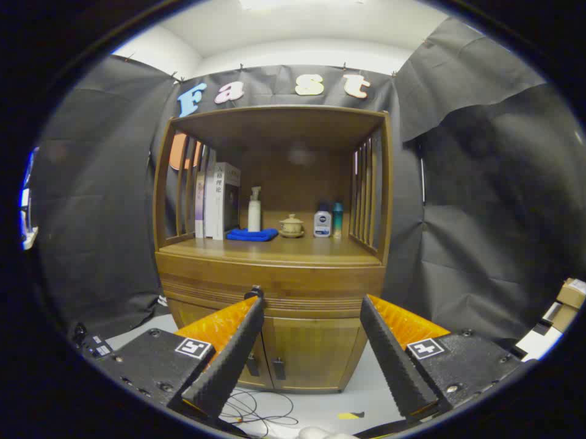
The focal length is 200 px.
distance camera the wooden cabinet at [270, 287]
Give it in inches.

It's roughly 15.1 in from the lens.

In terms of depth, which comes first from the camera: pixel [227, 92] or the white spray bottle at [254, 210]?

The white spray bottle at [254, 210] is closer.

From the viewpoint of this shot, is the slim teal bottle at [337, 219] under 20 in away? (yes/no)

No

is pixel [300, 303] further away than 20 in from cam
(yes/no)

No

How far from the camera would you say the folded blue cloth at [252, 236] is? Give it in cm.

59.9 cm.

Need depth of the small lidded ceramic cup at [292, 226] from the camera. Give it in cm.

Around 66.0 cm.

